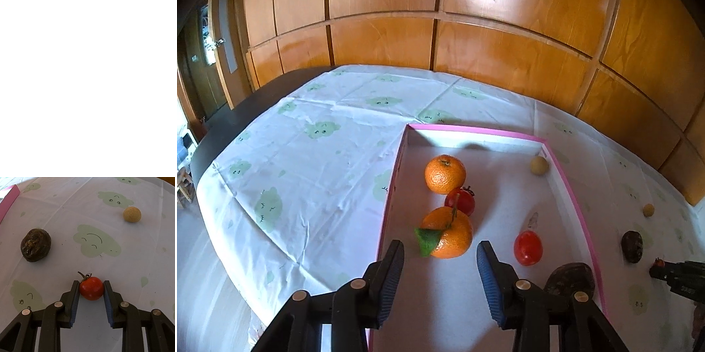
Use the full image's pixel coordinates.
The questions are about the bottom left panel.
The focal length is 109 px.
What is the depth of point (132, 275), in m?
0.125
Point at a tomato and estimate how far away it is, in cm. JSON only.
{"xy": [91, 288], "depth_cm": 10.4}
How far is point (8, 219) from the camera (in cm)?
16.8
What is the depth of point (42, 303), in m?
0.114
